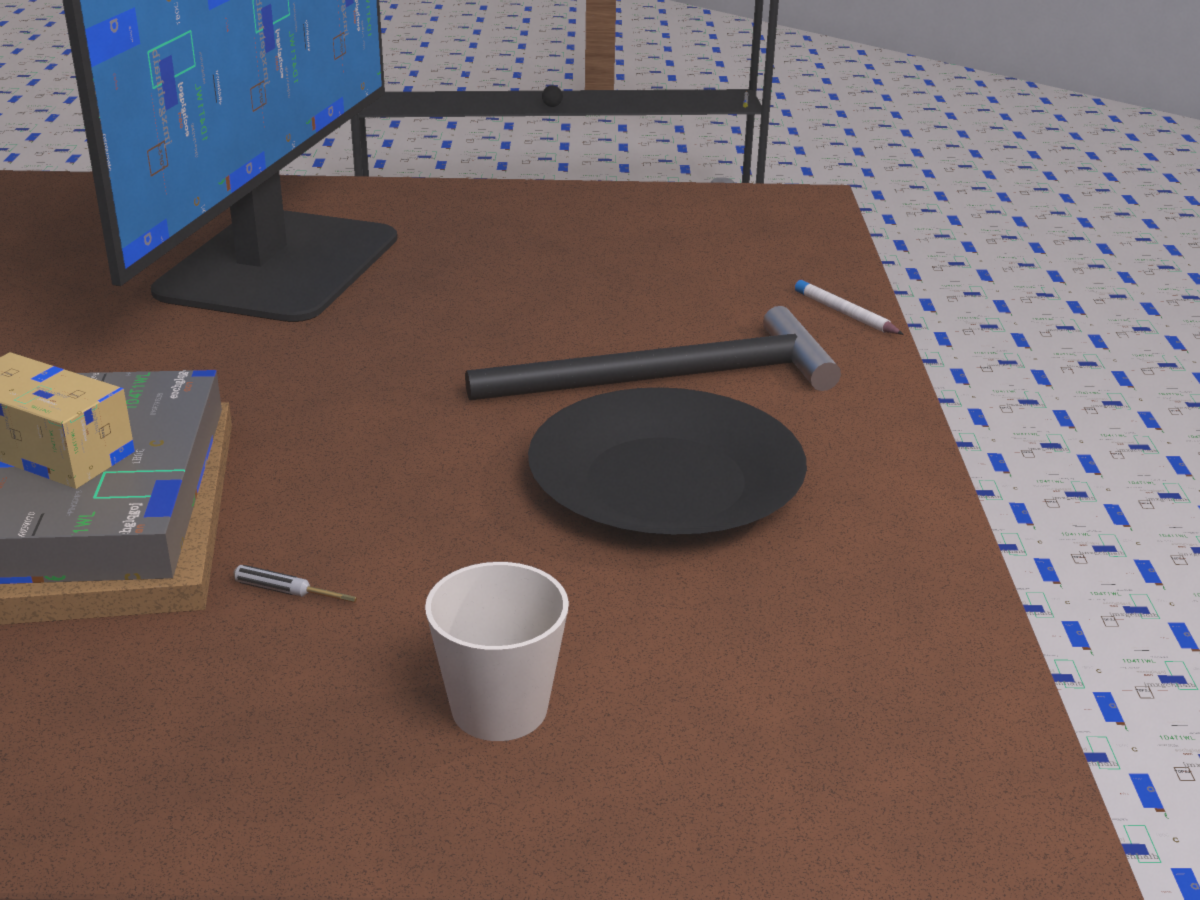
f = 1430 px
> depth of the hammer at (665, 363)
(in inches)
Approximately 46.8 in
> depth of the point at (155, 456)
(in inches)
Approximately 38.4 in
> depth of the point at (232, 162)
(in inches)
Approximately 49.5 in
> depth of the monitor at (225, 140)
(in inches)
Approximately 48.8 in
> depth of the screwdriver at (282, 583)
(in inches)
Approximately 36.8 in
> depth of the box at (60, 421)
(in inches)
Approximately 35.9 in
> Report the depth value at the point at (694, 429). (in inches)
Approximately 44.0 in
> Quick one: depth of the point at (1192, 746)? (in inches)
Approximately 70.8 in
